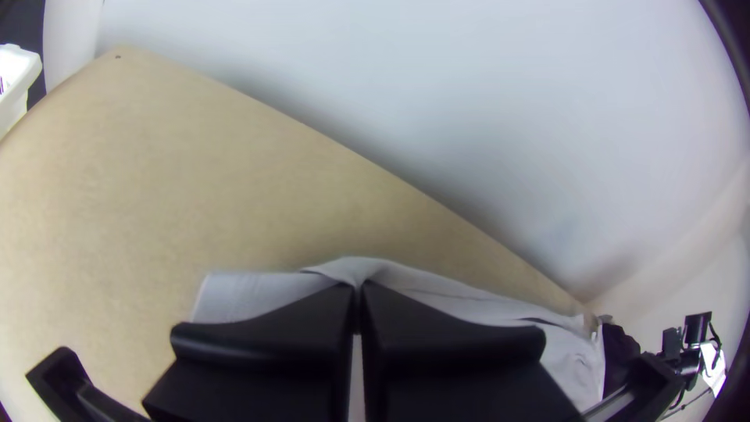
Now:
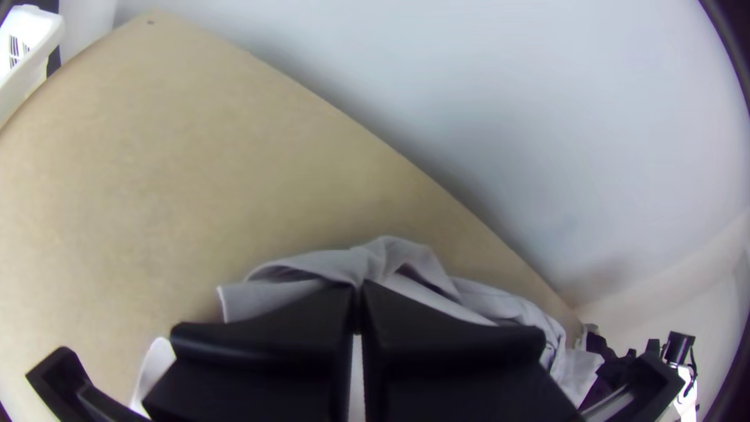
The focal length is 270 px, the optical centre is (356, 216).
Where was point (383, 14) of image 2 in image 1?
[356, 32]
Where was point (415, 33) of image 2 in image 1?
[390, 47]
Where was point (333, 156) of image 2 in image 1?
[315, 174]
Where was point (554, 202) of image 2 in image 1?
[553, 200]
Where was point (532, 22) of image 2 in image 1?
[504, 18]
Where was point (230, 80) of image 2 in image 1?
[206, 108]
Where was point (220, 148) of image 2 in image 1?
[197, 174]
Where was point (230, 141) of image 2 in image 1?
[207, 165]
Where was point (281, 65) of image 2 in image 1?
[263, 96]
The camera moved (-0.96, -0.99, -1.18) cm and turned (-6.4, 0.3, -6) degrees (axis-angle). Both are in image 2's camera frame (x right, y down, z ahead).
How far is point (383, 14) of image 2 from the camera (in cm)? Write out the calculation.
Same point in image 1: (356, 32)
Lens distortion: too large to triangulate
Depth: about 30.5 cm
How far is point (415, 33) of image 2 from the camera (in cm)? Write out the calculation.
Same point in image 1: (390, 47)
Lens distortion: too large to triangulate
Depth: about 31.6 cm
